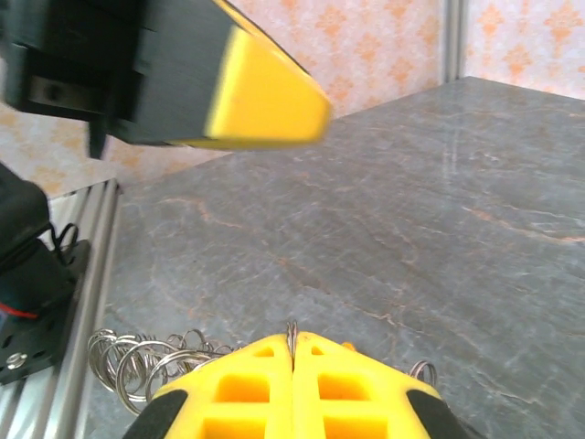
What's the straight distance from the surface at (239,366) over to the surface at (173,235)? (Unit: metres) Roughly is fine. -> 0.41
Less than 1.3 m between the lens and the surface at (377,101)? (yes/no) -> yes
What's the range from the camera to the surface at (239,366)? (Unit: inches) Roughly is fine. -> 3
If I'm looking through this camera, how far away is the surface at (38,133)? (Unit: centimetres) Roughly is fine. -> 58
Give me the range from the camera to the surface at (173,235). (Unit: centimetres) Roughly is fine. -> 46
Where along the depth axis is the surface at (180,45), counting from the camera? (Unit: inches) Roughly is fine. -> 5
